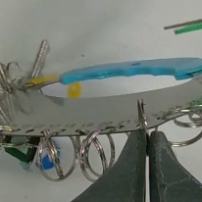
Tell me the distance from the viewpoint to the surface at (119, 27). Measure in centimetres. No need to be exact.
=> 34 cm
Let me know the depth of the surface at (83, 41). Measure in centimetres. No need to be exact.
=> 32 cm
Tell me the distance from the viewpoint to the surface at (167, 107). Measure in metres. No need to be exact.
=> 0.17 m
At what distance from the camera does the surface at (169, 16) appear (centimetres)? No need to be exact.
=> 37 cm
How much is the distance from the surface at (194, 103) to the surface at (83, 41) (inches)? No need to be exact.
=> 7 in
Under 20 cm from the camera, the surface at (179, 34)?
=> No
